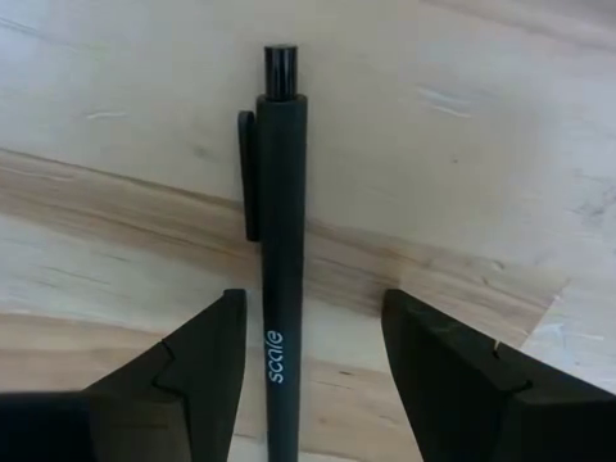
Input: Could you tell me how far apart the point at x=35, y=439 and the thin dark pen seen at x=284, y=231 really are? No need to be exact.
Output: Straight line: 7 cm.
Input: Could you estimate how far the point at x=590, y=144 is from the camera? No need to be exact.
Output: Its depth is about 10 cm.
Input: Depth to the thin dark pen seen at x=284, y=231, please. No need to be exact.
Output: It's roughly 10 cm from the lens.
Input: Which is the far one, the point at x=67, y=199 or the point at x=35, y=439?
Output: Farther: the point at x=67, y=199
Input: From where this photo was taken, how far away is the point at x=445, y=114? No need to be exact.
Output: Looks like 10 cm.
